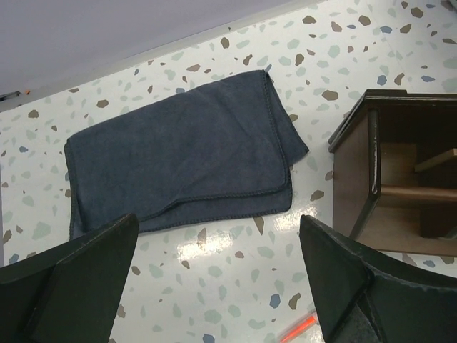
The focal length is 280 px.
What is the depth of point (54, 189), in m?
0.394
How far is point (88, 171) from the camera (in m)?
0.381
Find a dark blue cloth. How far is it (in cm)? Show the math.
Position in the image: (205, 153)
Edge pixels: (68, 170), (299, 137)
Size in the image = √((299 − 68)² + (170 − 137)²) = 233 px
Physical size ≈ 31.8 cm
Distance = focal length × physical size / size in the image = 280 × 31.8 / 233 = 38.2 cm
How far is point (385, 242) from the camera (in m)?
0.287
